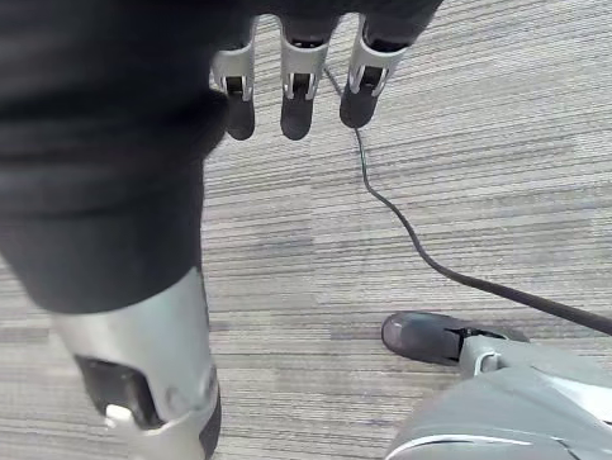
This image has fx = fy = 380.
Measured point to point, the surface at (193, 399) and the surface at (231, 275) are 624 mm apart.
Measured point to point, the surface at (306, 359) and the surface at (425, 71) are 499 mm apart.
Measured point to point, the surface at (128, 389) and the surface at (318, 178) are 612 mm apart.
